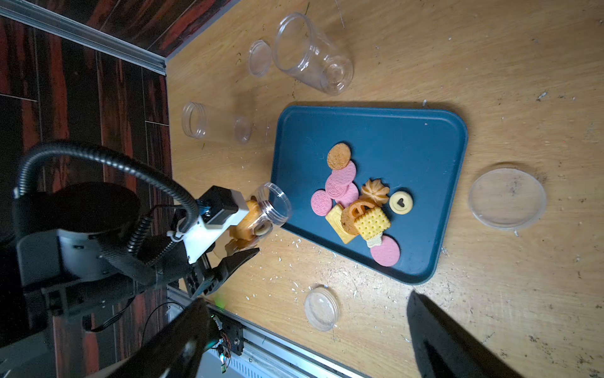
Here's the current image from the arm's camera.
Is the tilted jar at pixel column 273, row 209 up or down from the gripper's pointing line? down
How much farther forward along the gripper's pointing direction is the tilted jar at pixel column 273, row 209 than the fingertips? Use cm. 19.5 centimeters
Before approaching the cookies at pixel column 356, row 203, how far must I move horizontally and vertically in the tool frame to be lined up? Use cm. right by 7.3 centimeters, down by 7.2 centimeters
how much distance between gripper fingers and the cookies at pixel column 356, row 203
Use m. 0.234 meters
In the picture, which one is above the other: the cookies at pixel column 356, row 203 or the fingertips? the cookies at pixel column 356, row 203
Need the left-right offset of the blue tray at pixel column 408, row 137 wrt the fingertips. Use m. right by 0.140 meters
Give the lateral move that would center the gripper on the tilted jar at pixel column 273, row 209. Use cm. left by 4.9 centimeters
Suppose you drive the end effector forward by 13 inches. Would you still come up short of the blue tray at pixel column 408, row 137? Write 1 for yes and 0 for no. 0
